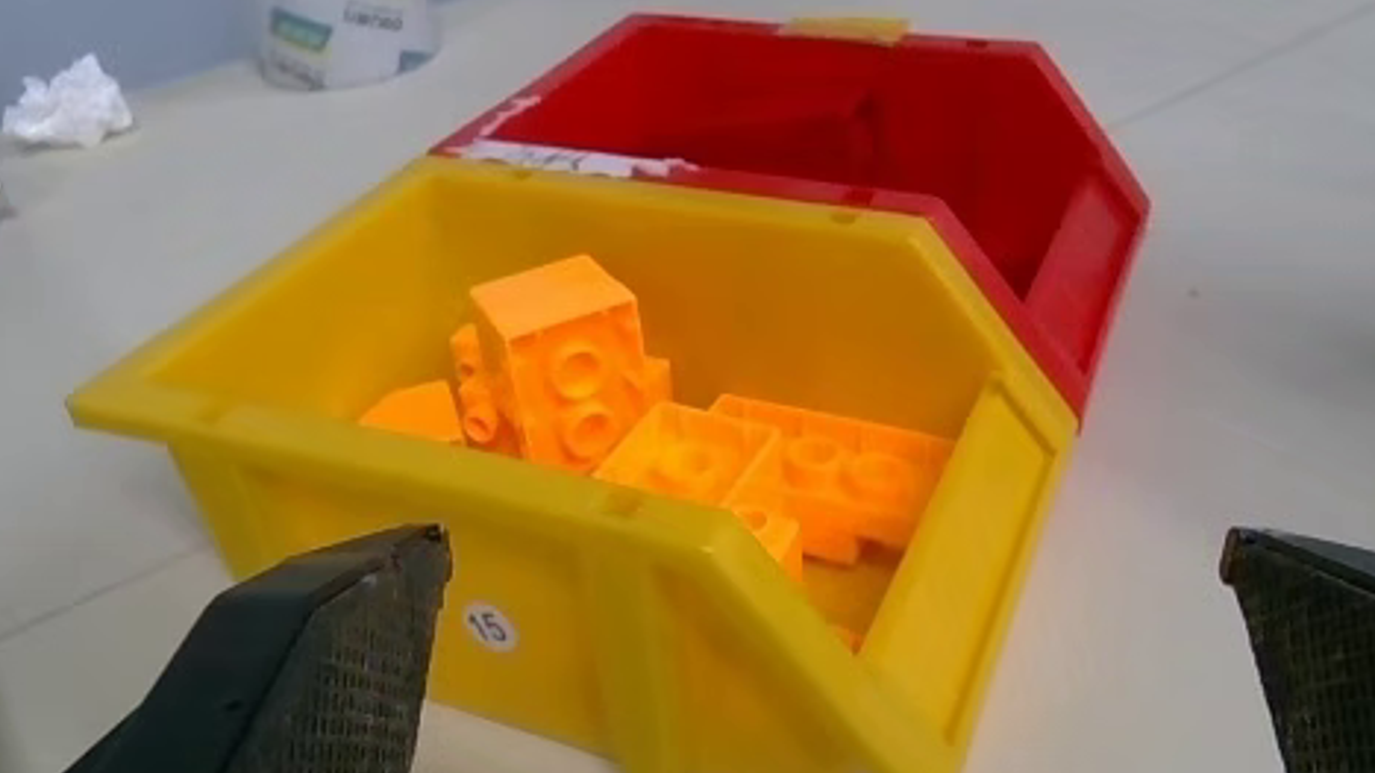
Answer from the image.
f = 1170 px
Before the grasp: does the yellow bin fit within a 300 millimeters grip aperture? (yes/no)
yes
